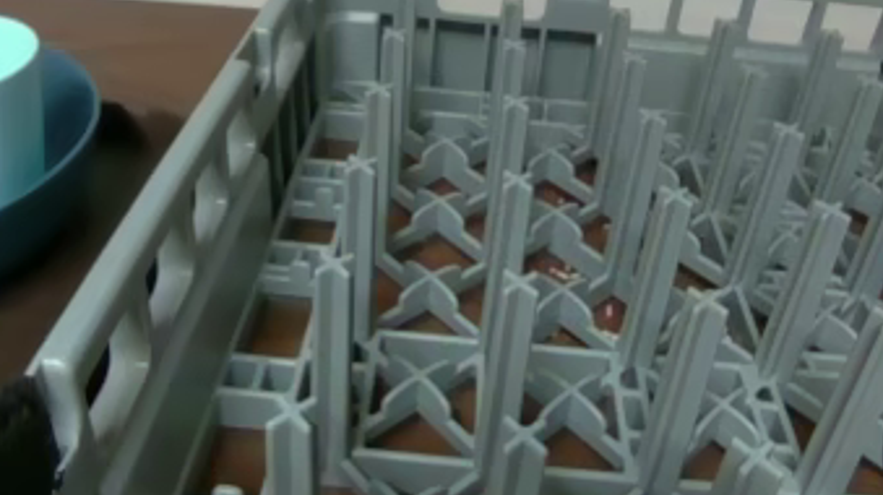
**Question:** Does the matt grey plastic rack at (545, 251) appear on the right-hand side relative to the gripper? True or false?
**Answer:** true

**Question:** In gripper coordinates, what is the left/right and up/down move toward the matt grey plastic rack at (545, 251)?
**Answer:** 0.040 m right; 0.132 m down

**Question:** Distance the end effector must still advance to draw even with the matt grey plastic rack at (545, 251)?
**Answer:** ~0.254 m

